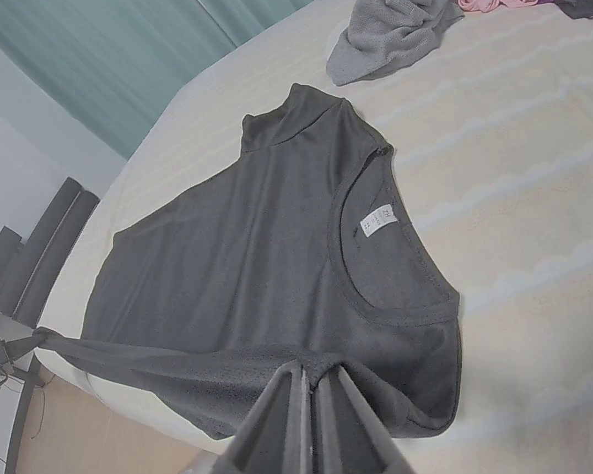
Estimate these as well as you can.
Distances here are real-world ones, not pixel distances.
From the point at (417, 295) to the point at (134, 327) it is 36.7 centimeters.
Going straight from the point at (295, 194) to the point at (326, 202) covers 5.1 centimeters.
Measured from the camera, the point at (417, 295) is 19.2 centimeters away.
